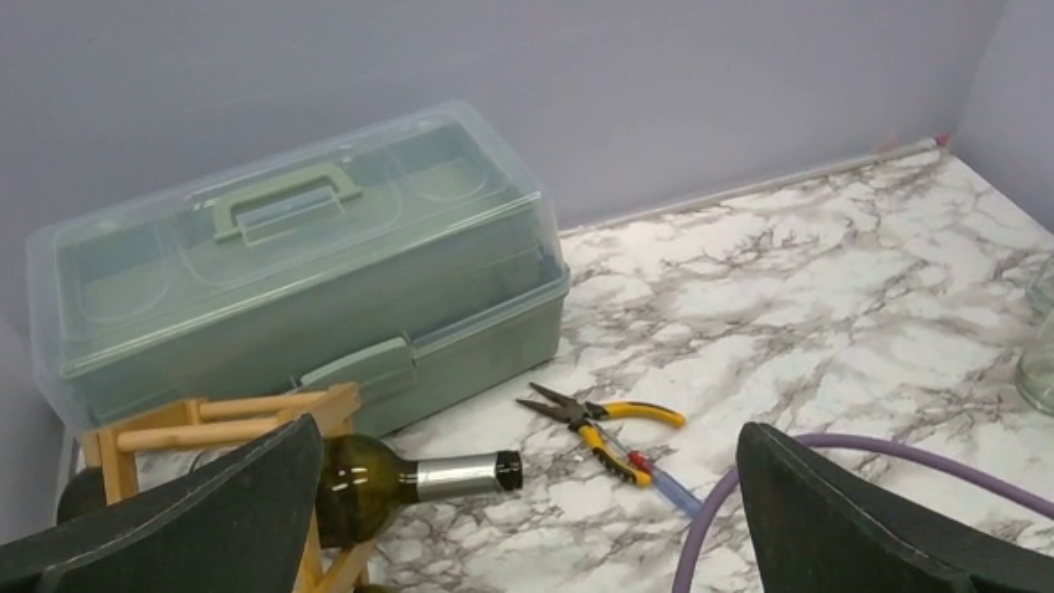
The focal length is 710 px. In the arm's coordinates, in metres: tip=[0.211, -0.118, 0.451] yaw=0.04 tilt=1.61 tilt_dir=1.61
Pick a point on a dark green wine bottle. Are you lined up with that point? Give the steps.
Dark green wine bottle: pixel (368, 482)
Going straight down, the gripper lands: below the picture
Error right in the picture ~ -0.125 m
Error up in the picture ~ 0.157 m
Picture right, in the arm's axes = (cos(yaw), sin(yaw)) = (cos(0.04), sin(0.04)) = (0.999, 0.040)
Picture up, in the arm's axes = (-sin(yaw), cos(yaw)) = (-0.040, 0.999)
Move = error right * picture right + error up * picture up = -0.125 * (0.999, 0.040) + 0.157 * (-0.040, 0.999) = (-0.131, 0.152) m
Target = tip + move = (0.211, -0.118) + (-0.131, 0.152) = (0.080, 0.034) m
Length of the move = sqrt((-0.131)**2 + 0.152**2) = 0.201 m
Lined up (within 0.02 m)? 0.201 >= 0.02, so no
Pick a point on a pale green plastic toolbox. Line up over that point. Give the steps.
Pale green plastic toolbox: pixel (384, 258)
Going straight down, the gripper lands: below the picture
Error right in the picture ~ -0.136 m
Error up in the picture ~ 0.335 m
Picture right, in the arm's axes = (cos(yaw), sin(yaw)) = (cos(0.04), sin(0.04)) = (0.999, 0.040)
Picture up, in the arm's axes = (-sin(yaw), cos(yaw)) = (-0.040, 0.999)
Move = error right * picture right + error up * picture up = -0.136 * (0.999, 0.040) + 0.335 * (-0.040, 0.999) = (-0.149, 0.329) m
Target = tip + move = (0.211, -0.118) + (-0.149, 0.329) = (0.062, 0.211) m
Length of the move = sqrt((-0.149)**2 + 0.329**2) = 0.361 m
Lined up to begin with (within 0.02 m)? 0.361 >= 0.02, so no
